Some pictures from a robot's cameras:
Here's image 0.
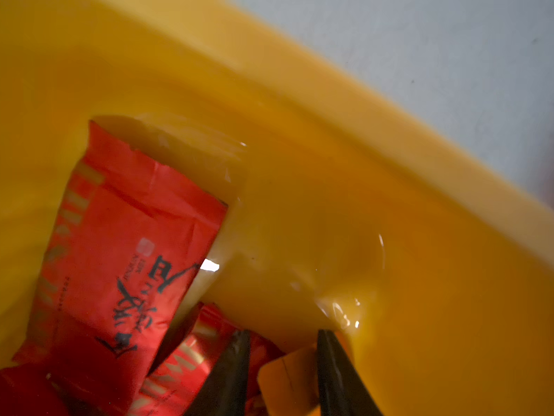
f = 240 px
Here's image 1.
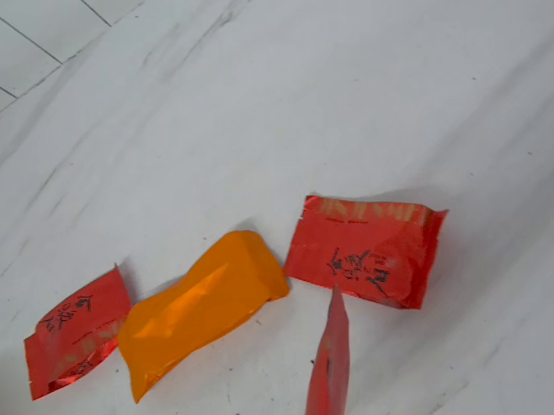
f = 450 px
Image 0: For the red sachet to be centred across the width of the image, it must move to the right.
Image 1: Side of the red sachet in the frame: right.
